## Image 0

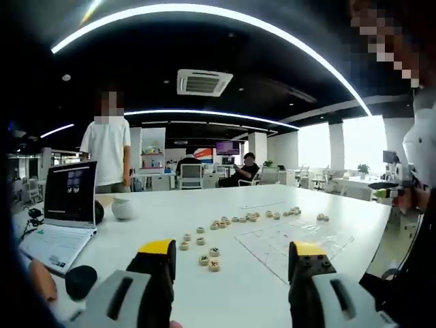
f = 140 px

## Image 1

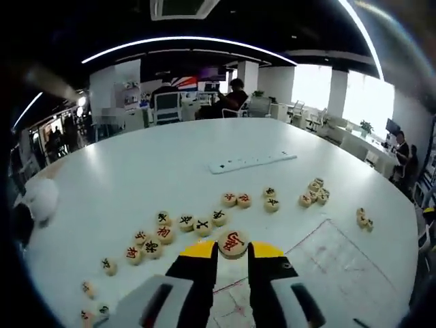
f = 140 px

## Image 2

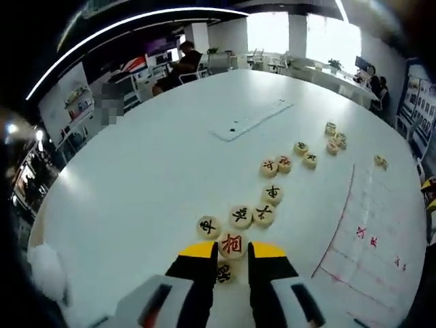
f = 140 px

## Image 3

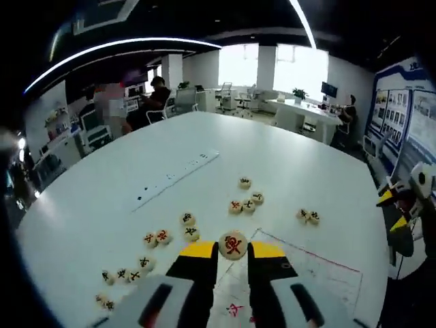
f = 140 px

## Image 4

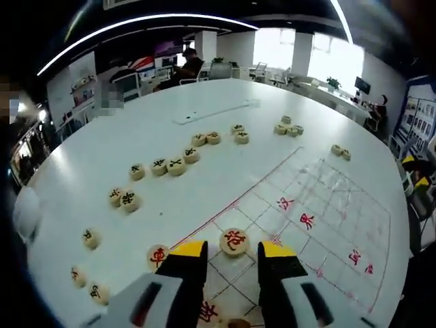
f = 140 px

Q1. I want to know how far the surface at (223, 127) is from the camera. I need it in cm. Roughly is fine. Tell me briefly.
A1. 29 centimetres, roughly.

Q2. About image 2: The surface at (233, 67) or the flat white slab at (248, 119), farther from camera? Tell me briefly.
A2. It's the surface at (233, 67).

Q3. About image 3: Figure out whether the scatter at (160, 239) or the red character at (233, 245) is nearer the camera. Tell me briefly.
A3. The red character sits closer.

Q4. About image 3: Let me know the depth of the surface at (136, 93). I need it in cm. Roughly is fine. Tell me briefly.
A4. I'd say 203 centimetres.

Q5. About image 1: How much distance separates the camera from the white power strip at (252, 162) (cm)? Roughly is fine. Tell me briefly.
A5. The white power strip at (252, 162) sits about 38 centimetres away.

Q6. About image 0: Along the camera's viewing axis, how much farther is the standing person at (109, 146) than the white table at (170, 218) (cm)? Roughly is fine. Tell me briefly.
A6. Close to 43 centimetres.

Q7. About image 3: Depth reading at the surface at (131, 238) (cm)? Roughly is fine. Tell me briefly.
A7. It's 20 centimetres away.

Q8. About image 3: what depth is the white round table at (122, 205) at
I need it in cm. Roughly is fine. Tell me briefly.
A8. It's 26 centimetres away.

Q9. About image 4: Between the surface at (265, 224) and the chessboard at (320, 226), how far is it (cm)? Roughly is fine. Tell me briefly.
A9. approx 7 centimetres

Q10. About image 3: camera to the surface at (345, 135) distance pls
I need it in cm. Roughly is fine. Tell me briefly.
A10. The depth is 214 centimetres.

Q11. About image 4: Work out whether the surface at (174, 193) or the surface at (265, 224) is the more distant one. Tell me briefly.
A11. The surface at (174, 193) is further.

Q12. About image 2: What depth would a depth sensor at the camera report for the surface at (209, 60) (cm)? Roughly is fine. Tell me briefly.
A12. I'd estimate 205 centimetres.

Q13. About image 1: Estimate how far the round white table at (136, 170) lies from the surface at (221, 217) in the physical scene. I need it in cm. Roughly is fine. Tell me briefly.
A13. About 27 centimetres apart.

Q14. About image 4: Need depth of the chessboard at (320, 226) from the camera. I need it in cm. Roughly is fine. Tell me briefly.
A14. 14 centimetres.

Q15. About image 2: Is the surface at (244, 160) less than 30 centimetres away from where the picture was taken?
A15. yes

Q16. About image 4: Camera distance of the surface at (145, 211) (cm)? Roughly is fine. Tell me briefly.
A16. The surface at (145, 211) sits about 15 centimetres away.

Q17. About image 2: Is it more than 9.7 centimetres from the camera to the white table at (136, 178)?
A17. yes

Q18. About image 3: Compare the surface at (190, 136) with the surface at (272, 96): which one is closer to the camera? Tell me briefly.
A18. Should be the surface at (190, 136).

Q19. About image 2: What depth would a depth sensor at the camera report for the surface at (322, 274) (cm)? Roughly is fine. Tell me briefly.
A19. About 11 centimetres from the camera.

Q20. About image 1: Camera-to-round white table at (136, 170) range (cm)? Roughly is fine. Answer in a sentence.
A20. The camera is 33 centimetres from the round white table at (136, 170).

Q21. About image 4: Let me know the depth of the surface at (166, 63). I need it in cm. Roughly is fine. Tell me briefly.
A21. 201 centimetres.

